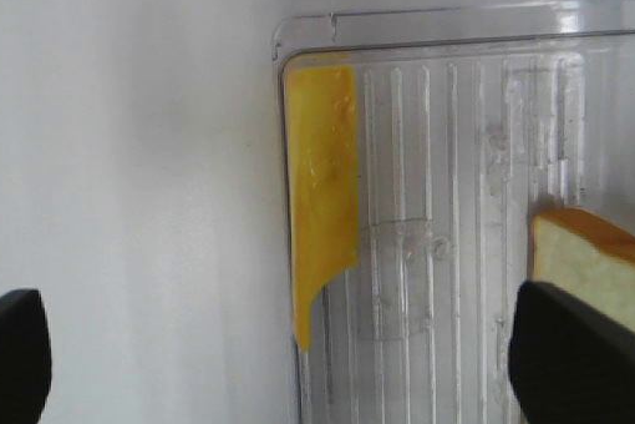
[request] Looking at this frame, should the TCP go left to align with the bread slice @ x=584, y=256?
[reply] No.
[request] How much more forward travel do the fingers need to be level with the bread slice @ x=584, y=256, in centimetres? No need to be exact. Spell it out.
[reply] Ten centimetres.
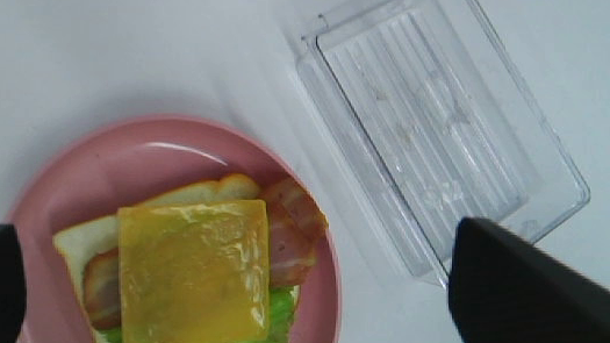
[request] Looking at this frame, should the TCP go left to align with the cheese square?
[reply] Yes.
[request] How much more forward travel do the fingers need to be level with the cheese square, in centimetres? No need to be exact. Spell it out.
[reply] Eighteen centimetres.
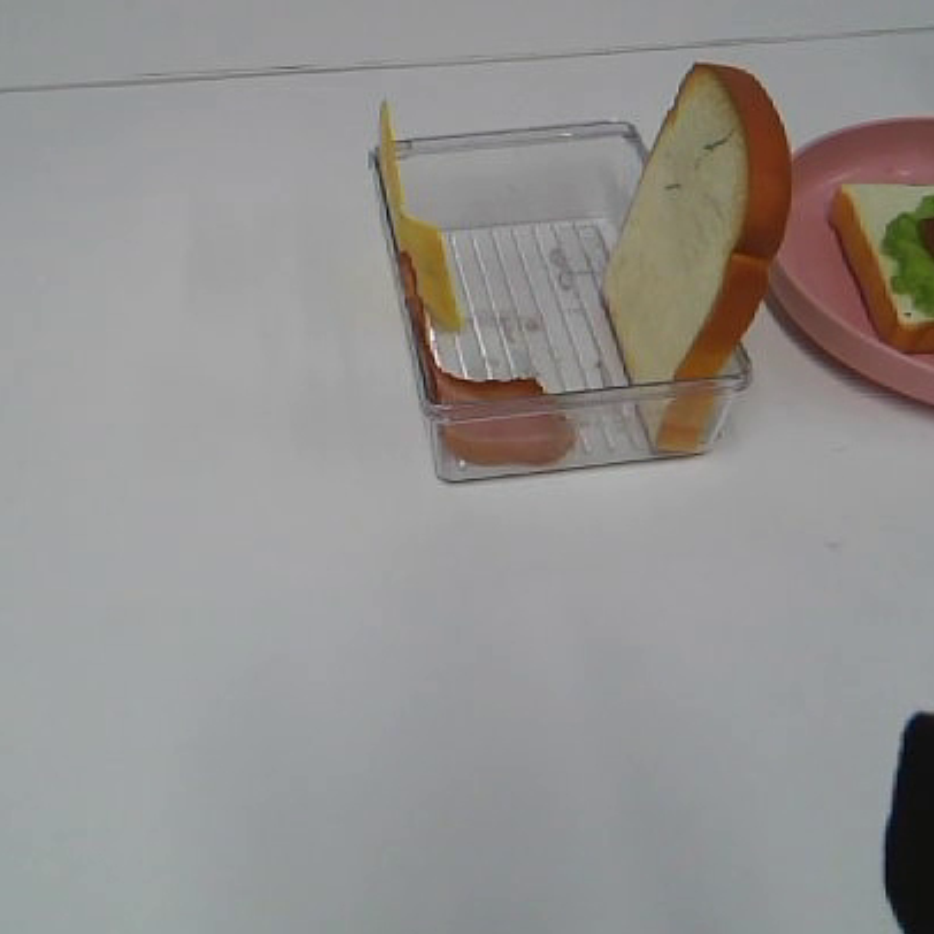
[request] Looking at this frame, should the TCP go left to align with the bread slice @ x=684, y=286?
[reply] No.
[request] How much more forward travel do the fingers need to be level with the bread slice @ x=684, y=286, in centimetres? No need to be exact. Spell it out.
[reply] Thirty-five centimetres.
